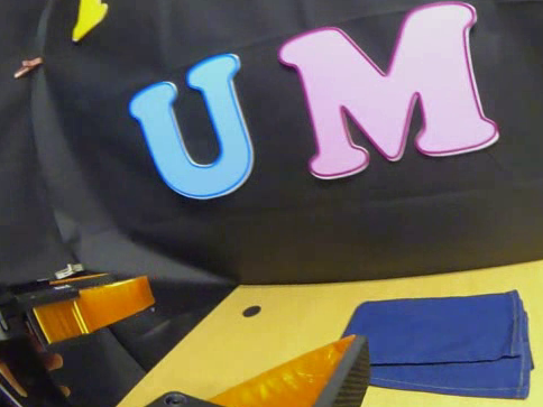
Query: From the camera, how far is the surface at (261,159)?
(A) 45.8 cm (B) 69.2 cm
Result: (B)
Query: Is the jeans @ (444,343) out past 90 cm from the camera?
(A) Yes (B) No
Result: (B)
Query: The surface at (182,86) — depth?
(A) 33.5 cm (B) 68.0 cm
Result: (B)
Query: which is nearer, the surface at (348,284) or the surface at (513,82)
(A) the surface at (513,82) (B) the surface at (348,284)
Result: (A)
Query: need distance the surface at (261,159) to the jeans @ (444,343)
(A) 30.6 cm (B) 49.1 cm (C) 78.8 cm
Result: (B)
